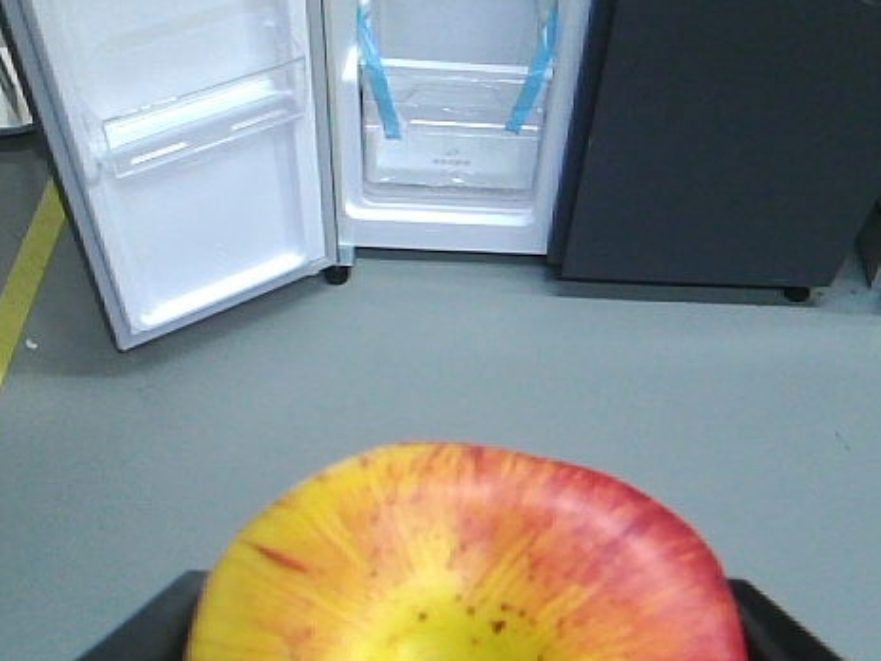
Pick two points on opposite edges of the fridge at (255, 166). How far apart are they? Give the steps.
Physical span ≈ 75.7 cm
Opposite edges: (54, 166), (562, 166)
Apparent span = 562 - 54 = 508 px
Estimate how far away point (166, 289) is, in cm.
139.5
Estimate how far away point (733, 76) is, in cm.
129.8
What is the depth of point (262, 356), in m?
1.50
